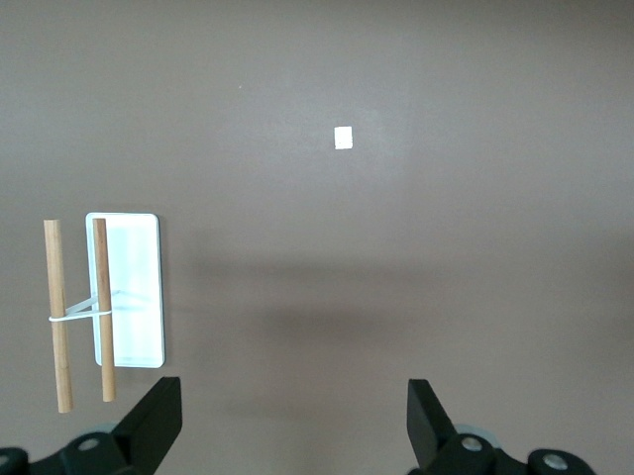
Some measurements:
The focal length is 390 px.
> How far is pixel (221, 392) from me, looking through this camera?
A: 60.5 centimeters B: 29.5 centimeters
A
> distance from camera to pixel (93, 435)?
A: 22.1 centimeters B: 10.5 centimeters
B
> I'd like the distance from the camera to pixel (14, 254).
A: 18.3 centimeters B: 32.7 centimeters C: 58.4 centimeters
C
> Could you estimate how far pixel (415, 149) is from the camera?
A: 54.5 centimeters B: 110.3 centimeters
A
> In this picture, how far from the camera is pixel (273, 311)?
A: 58.4 centimeters B: 82.3 centimeters C: 116.0 centimeters
A
> 40 centimeters — is pixel (165, 31) closer than that to the camera?
A: No B: Yes
A
> Could you estimate how far pixel (65, 171) is from the camera?
A: 56.4 centimeters B: 100.6 centimeters C: 31.6 centimeters D: 179.7 centimeters
A
> I'm wondering how far pixel (415, 149) is from pixel (165, 31).
A: 38.8 centimeters B: 58.2 centimeters
A
